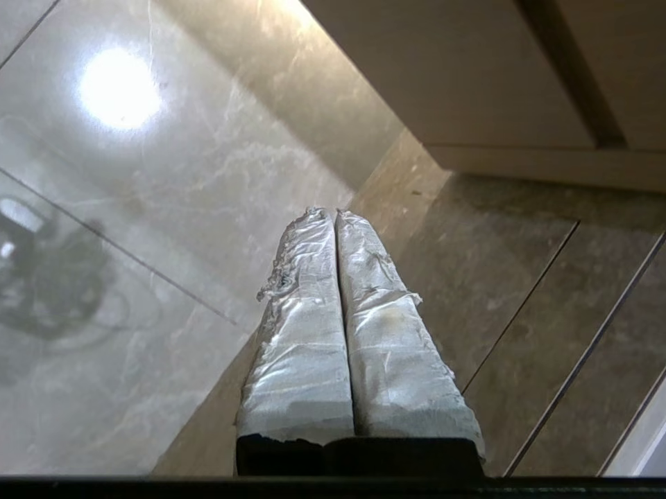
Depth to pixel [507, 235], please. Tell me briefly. 23.0 inches or so.
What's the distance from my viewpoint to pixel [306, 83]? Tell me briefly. The depth is 31.7 inches.
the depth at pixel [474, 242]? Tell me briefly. Approximately 24.3 inches.
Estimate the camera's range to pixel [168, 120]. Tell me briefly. I'd estimate 27.5 inches.
